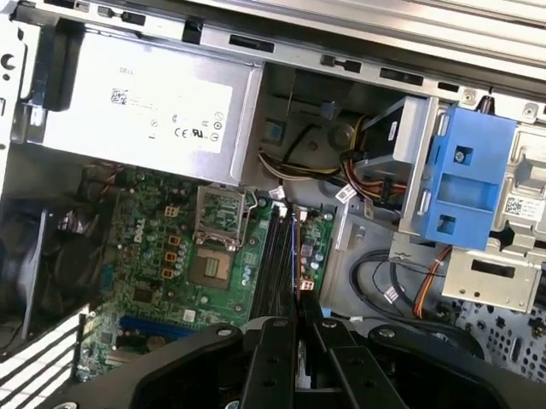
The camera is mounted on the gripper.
Operator: For a 10cm opening, is the blue drive bracket at <467, 161> narrow enough? Answer in JSON.
Robot: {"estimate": true}
Operator: Estimate the physical length of the blue drive bracket at <467, 161> from the picture. [centimetres] No need to be exact. Answer in JSON.
Robot: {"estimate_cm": 8}
Operator: Estimate the camera's range to the blue drive bracket at <467, 161>. [centimetres] No need to be exact. Answer in JSON.
Robot: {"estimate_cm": 21}
